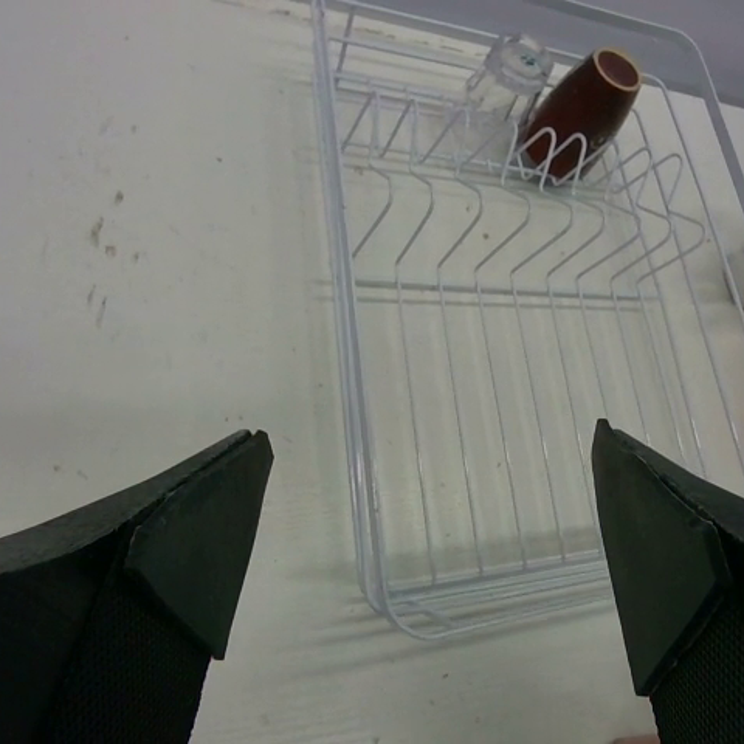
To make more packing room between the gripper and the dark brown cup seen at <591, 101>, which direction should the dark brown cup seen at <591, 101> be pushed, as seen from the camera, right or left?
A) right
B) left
A)
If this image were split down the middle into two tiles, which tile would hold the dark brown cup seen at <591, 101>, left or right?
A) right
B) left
A)
